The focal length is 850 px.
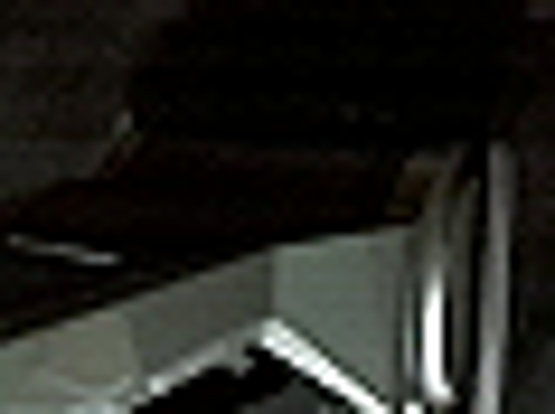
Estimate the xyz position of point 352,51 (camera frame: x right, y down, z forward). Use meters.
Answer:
(0.040, -0.082, 0.441)

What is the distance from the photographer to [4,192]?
22.45 inches

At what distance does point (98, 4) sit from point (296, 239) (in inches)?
11.84

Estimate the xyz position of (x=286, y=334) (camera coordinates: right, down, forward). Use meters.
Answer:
(0.003, 0.042, 0.289)

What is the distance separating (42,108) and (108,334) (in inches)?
14.79

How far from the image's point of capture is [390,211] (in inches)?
13.66

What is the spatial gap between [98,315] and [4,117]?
402 mm

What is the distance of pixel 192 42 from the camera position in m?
0.494

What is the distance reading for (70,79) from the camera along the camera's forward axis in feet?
1.778

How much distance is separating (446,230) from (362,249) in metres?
0.055

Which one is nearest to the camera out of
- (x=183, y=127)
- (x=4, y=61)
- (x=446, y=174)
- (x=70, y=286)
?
(x=70, y=286)

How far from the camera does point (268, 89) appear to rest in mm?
469

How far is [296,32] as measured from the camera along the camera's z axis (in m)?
0.460

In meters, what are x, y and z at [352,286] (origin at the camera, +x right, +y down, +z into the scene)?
(0.027, 0.029, 0.313)

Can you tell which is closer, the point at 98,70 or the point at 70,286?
the point at 70,286

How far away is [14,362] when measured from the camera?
0.183m

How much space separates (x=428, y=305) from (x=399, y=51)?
0.142 metres

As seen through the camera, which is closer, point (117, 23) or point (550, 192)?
point (550, 192)

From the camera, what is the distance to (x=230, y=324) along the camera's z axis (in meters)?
0.261

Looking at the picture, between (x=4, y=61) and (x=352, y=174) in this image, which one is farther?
(x=4, y=61)

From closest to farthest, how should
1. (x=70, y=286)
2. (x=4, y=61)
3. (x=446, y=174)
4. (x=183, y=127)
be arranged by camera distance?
(x=70, y=286) → (x=446, y=174) → (x=183, y=127) → (x=4, y=61)

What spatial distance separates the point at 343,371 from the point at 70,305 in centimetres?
13.5

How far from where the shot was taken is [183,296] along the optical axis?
0.770ft
